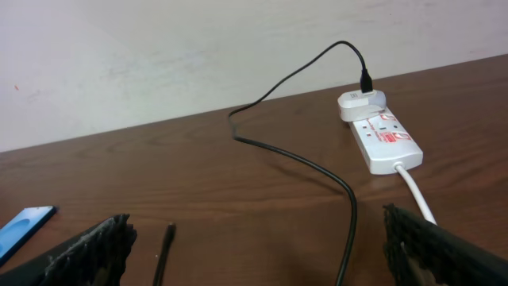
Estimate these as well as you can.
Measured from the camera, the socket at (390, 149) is 32.8 cm away.
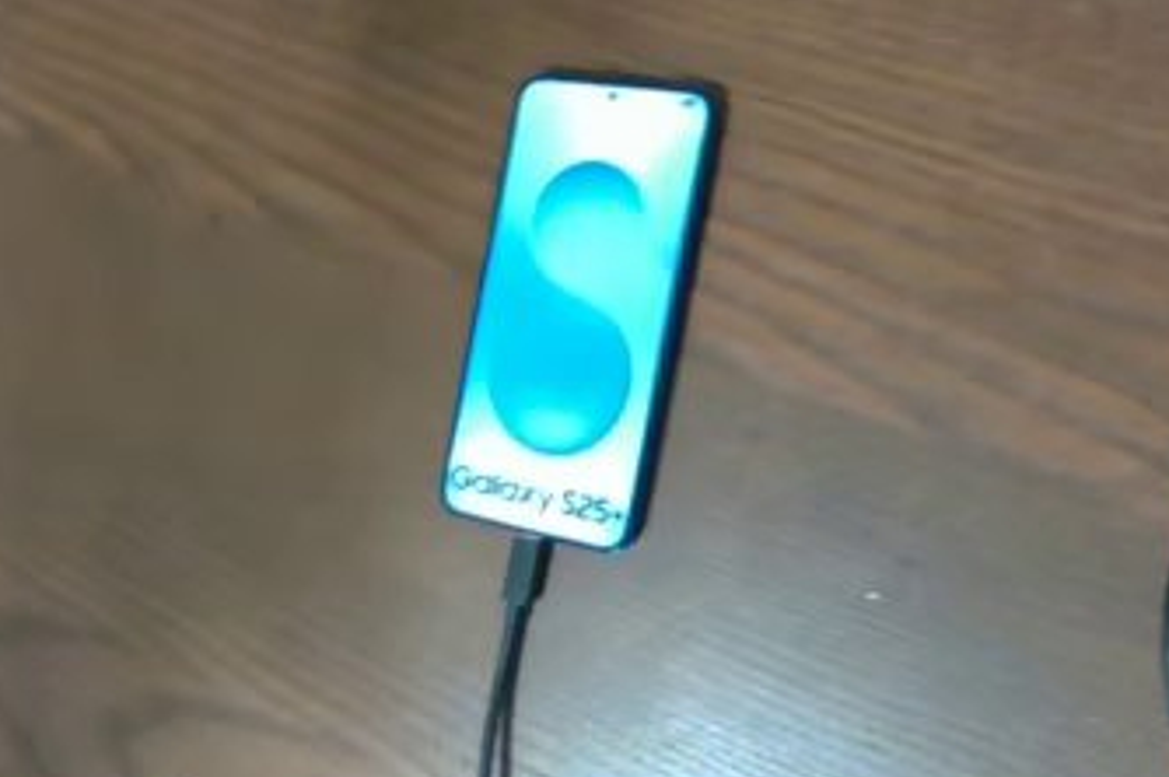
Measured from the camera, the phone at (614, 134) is 38.6 cm away.
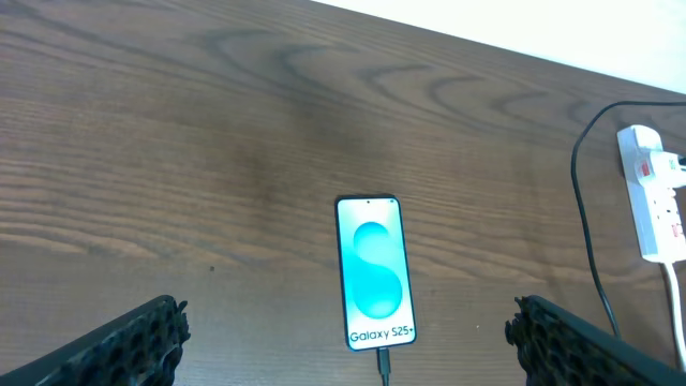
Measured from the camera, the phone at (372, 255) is 37.4 cm away.
